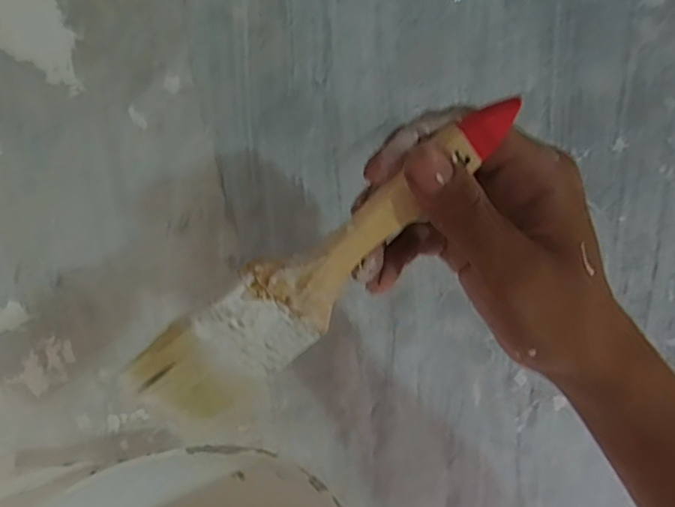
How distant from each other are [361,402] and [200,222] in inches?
7.10

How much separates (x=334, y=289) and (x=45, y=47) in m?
0.20

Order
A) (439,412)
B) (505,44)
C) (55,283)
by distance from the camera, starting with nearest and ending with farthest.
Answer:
1. (55,283)
2. (505,44)
3. (439,412)

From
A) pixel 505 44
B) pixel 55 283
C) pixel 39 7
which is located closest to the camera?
pixel 39 7

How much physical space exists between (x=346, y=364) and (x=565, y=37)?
0.26m

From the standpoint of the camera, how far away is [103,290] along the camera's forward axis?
1.090 ft

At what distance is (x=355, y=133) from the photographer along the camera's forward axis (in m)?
0.35

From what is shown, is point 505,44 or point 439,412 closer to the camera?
point 505,44

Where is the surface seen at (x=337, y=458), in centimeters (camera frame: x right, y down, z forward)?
(0.0, 15.4, 42.4)

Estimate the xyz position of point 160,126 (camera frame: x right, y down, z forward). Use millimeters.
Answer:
(-98, -70, 313)

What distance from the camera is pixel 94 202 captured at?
313mm

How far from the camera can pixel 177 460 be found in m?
0.32

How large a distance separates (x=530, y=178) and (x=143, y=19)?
0.21 meters

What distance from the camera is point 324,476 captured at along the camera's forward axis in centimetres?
42.1

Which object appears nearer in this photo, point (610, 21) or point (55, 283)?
point (55, 283)

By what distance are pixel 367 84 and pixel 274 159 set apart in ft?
0.24

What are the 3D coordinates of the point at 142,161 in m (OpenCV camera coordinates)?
(-0.109, -0.051, 0.316)

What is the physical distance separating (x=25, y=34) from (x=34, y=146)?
0.06m

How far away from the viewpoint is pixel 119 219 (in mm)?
320

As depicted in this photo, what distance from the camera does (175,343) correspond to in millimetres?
221

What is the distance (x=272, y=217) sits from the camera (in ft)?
1.14

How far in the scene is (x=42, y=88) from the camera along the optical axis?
290 mm

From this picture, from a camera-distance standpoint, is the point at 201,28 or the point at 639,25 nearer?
the point at 201,28
